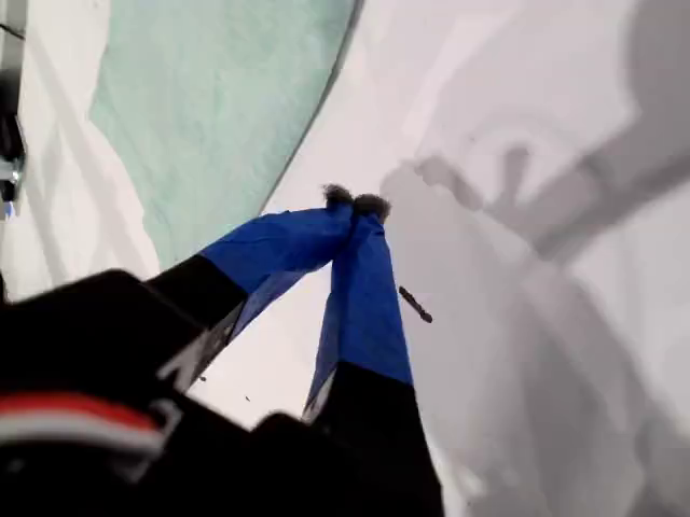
Please report the distance between the lens and point (546, 323). (in m) Round it. 0.15 m.
Please report the distance between the lens and point (605, 354). (in m) Round it. 0.14 m.
Please report the distance between the lens and point (553, 436). (in m) Round it. 0.16 m.
Please report the distance between the lens and point (625, 223). (in m) Round it. 0.13 m.
Please report the distance between the lens and point (571, 365). (in m) Round it. 0.15 m.
Please report the distance between the lens and point (544, 178). (in m) Round it. 0.14 m.
